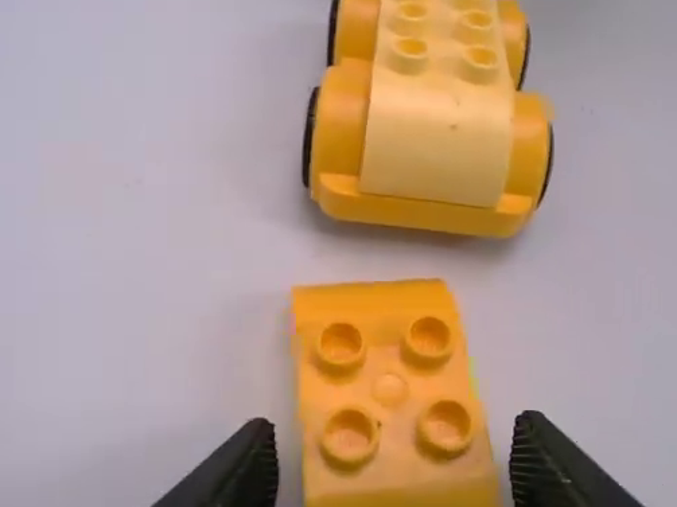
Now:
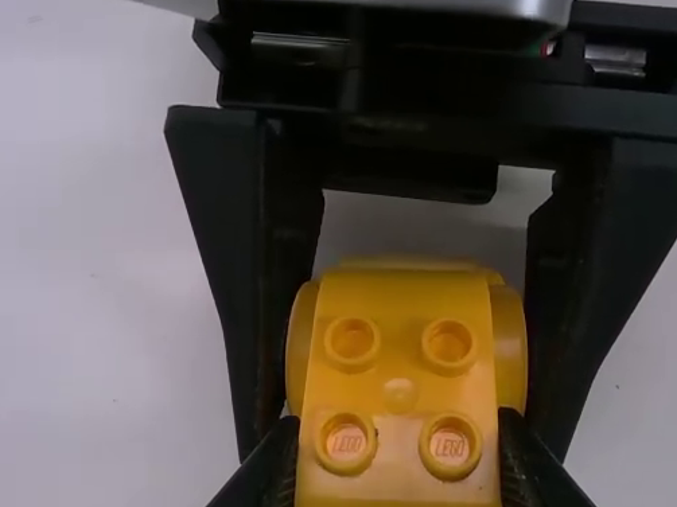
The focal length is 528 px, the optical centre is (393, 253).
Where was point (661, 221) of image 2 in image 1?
moved
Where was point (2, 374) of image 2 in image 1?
[65, 57]
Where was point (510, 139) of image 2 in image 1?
moved
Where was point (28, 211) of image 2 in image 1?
out of view
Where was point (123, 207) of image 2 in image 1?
out of view
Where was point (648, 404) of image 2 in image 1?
[611, 129]
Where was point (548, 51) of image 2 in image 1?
out of view
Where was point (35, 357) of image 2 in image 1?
[96, 51]
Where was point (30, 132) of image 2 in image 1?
out of view
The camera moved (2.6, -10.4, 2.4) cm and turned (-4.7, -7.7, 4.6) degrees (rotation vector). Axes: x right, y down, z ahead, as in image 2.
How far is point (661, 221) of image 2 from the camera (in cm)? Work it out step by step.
In image 1: it moved, so can't triangulate
Depth by eye ≈ 9.4 cm
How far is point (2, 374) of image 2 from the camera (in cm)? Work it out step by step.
In image 1: (65, 57)
Lens distortion: small
Without the rotation = (65, 57) rotated by (4.7, 7.7, -4.6) degrees = (133, 46)
Shift in y = 46 − 374 = -328 px
Pixels from centre = 46 − 253 = -207 px
Depth = (focal length × move down − pixels from centre × move ahead) / shift = (528 × (-10.4) − (-207) × 2.4) / (-328) = (-5491.2 − (-496.8)) / (-328) = -4994.4 / (-328) = 15.2 cm
